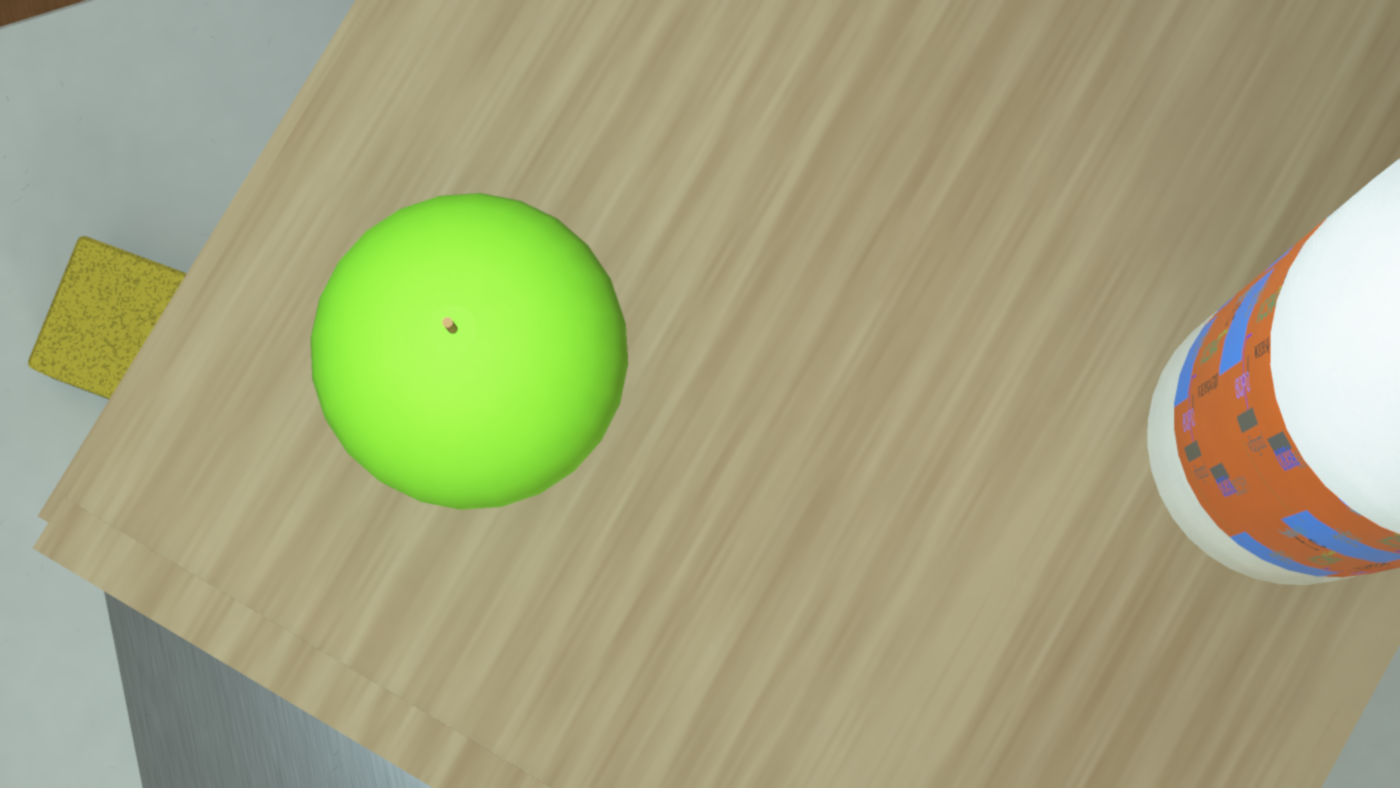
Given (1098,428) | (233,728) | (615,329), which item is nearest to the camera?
(615,329)

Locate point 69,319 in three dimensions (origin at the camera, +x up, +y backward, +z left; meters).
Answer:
(0.033, -1.075, 0.280)

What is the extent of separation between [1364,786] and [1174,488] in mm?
521

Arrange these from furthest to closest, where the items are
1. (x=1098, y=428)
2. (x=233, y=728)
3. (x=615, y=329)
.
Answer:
(x=233, y=728), (x=1098, y=428), (x=615, y=329)

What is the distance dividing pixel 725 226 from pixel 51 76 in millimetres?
587

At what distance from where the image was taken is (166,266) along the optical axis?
1079 millimetres

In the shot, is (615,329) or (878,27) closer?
(615,329)

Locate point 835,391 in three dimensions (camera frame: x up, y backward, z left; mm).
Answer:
(1, -632, -35)

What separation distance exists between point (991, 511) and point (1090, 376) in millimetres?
44

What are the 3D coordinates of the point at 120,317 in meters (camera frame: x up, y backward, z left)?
(0.034, -1.074, 0.257)

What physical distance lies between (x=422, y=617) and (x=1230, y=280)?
0.228 metres

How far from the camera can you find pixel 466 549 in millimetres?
629

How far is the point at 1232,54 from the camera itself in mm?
642

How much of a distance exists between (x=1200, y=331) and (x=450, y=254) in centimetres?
18.3

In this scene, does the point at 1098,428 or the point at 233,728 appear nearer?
the point at 1098,428

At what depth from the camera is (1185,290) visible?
0.634 meters

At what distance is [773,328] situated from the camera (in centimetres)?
63.5

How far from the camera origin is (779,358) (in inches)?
24.95

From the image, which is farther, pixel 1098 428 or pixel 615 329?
pixel 1098 428

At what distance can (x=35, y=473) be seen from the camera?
110.3cm

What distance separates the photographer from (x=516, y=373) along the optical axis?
565 millimetres

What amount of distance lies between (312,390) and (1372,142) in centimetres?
28.6

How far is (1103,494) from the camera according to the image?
62.8 cm
